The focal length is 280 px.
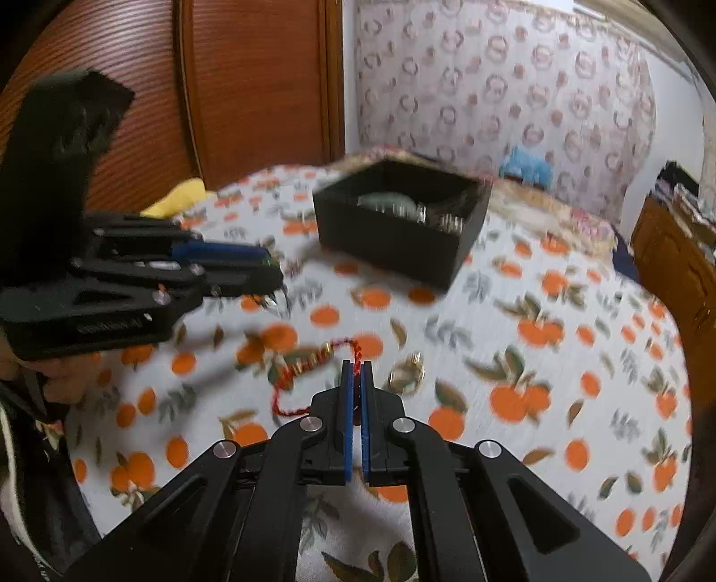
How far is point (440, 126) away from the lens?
170.4 centimetres

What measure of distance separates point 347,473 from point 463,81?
2.20 m

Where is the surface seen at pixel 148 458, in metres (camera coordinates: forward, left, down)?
(0.115, 0.131, 0.099)

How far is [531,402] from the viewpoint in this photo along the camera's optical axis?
0.14 metres

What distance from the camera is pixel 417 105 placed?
1676 millimetres

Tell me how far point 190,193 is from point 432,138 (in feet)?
6.13

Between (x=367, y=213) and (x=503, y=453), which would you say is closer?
(x=503, y=453)

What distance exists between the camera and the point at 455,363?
0.546ft

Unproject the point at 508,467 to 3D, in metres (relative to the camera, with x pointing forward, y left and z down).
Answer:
(0.058, -0.042, 0.046)

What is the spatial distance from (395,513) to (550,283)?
0.23m

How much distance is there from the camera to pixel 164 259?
0.435 feet

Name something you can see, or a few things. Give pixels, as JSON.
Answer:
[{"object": "gold ring", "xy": [405, 374]}, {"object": "red cord bracelet", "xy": [309, 358]}]

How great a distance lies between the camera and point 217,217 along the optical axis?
326 millimetres

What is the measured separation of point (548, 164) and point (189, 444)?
2.23 meters

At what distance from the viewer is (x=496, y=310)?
0.20 metres

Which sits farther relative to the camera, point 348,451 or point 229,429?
point 229,429

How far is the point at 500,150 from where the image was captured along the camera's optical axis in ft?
5.20

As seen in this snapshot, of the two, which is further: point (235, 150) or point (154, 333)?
point (235, 150)
